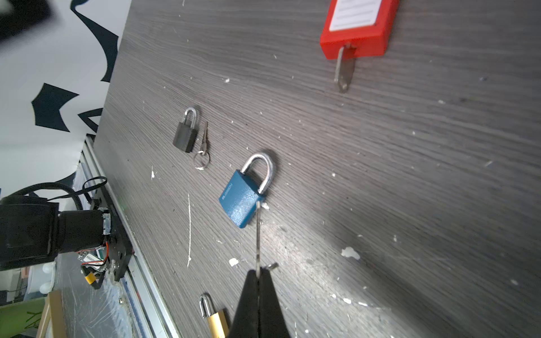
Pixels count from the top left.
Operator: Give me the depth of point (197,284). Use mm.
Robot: 208
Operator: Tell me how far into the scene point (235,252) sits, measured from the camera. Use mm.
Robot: 181
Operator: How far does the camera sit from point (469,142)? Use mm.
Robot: 98
